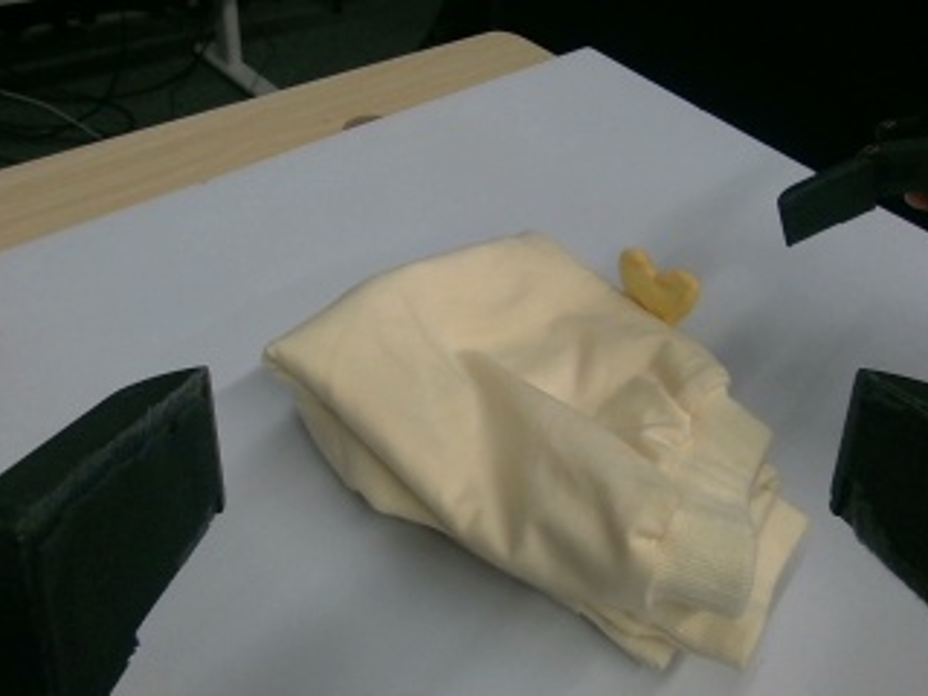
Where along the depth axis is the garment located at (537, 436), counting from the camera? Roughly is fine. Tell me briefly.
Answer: 23 cm or so.
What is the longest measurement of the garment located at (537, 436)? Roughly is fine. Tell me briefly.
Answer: It's about 21 cm long.
